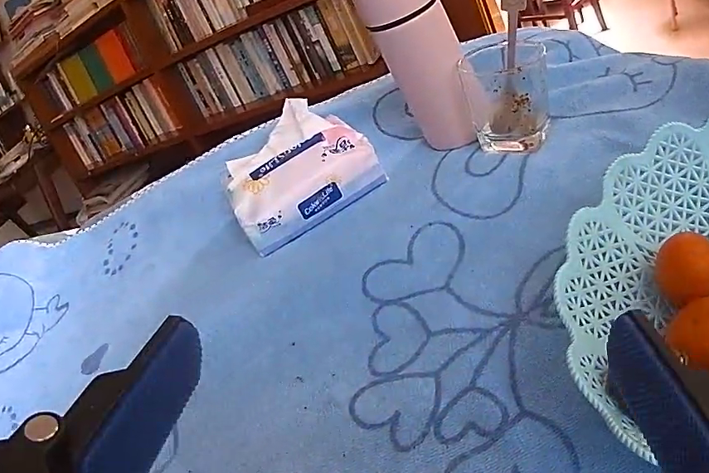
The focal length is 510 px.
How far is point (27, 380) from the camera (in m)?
0.351
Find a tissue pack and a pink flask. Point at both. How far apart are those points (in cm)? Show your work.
Tissue pack: pixel (314, 166), depth ≈ 41.4 cm
Pink flask: pixel (397, 5), depth ≈ 38.0 cm
Difference in the image plane ≈ 14.1 cm
Depth difference = 41.4 − 38.0 = 3.4 cm
Straight-line distance = √(difference in the image plane² + depth difference²) = √(14.1² + 3.4²) = 14.5 cm
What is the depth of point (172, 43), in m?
1.518
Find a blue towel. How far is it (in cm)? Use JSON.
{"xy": [388, 454], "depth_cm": 22.3}
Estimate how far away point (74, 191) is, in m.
1.974
